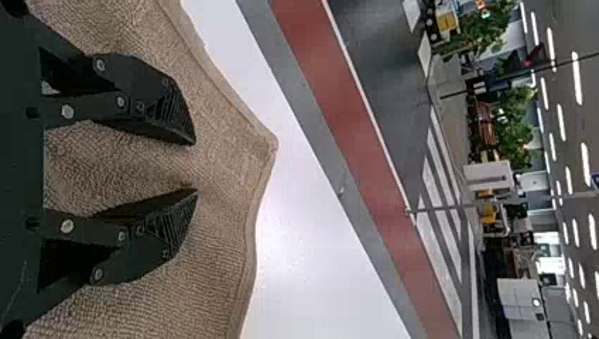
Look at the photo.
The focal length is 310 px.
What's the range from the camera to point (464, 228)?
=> The depth is 6.29 m.
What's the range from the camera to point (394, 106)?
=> The depth is 3.83 m.
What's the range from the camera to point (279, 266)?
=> The depth is 0.28 m.
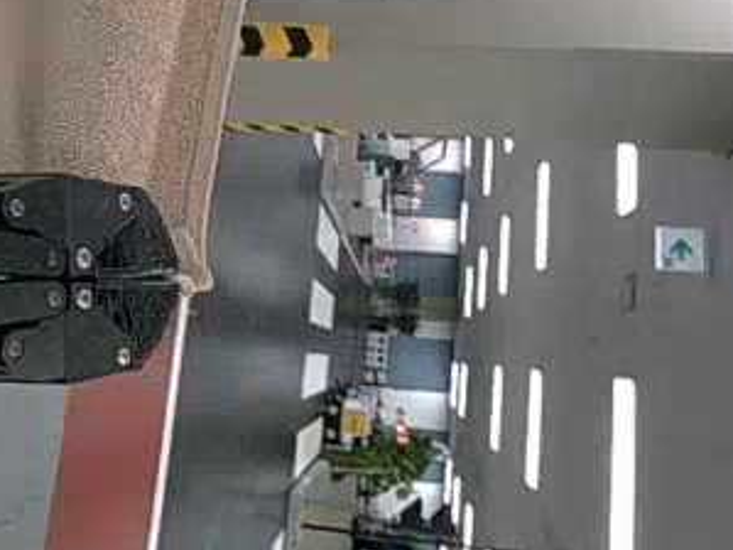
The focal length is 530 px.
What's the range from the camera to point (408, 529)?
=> The depth is 5.88 m.
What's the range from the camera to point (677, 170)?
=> The depth is 3.15 m.
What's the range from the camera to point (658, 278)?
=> The depth is 3.31 m.
